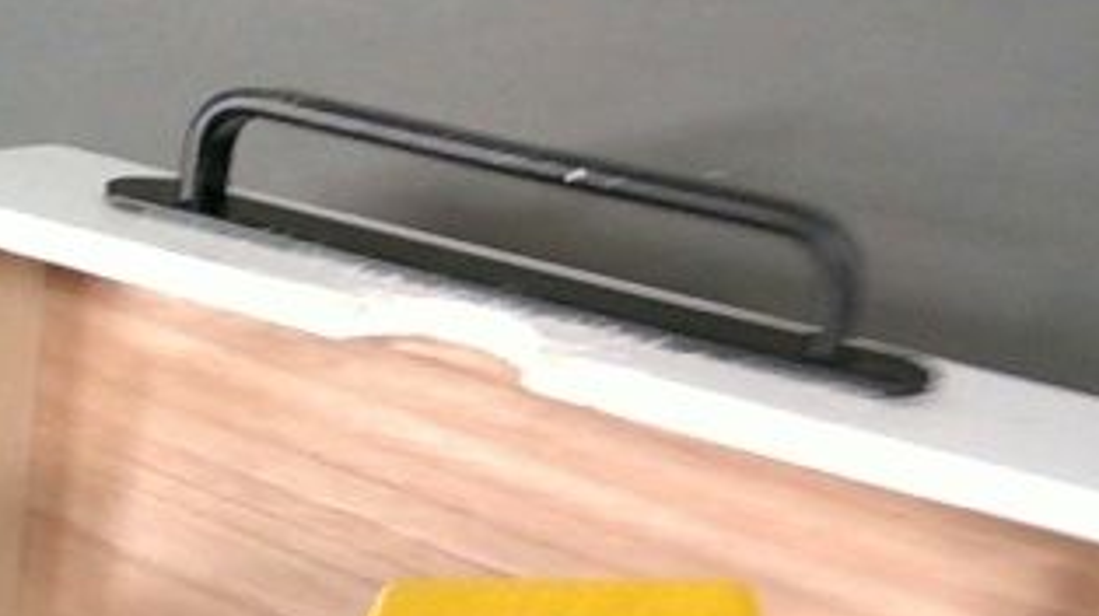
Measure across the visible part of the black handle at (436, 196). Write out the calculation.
Physical size ≈ 16.5 cm
Edges: (187, 135), (859, 301)
Apparent size = √((859 − 187)² + (301 − 135)²) = 692 px
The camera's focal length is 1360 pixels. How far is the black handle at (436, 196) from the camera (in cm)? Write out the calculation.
Depth = focal length × physical size / apparent size = 1360 × 16.5 / 692 = 32.4 cm
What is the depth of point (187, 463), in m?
0.377
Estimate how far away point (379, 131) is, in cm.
31.6
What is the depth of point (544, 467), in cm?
34.9
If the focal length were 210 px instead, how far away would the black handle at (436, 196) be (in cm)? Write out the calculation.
Depth = focal length × physical size / apparent size = 210 × 16.5 / 692 = 5.0 cm
